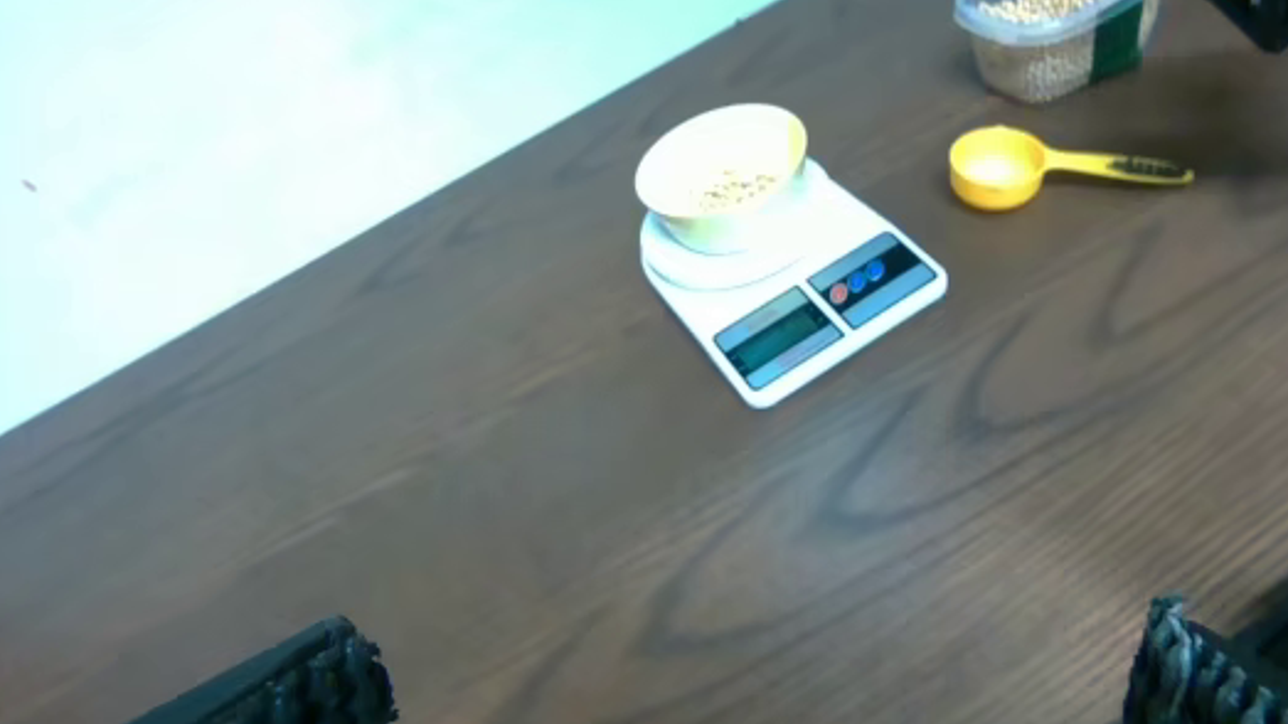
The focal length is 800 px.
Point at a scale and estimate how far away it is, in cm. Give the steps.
Position in the image: (784, 306)
Endpoints: (688, 326), (867, 207)
Apparent size = sqrt((867 - 688)^2 + (326 - 207)^2) = 215 px
Real size: about 15.0 cm
Distance from the camera = focal length * real size / apparent size = 800 * 15.0 / 215 = 55.8 cm
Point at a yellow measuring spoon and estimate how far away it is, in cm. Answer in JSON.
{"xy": [1003, 161], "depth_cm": 55.6}
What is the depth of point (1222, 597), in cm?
35.7
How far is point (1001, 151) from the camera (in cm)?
55.8
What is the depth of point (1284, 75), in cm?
57.5
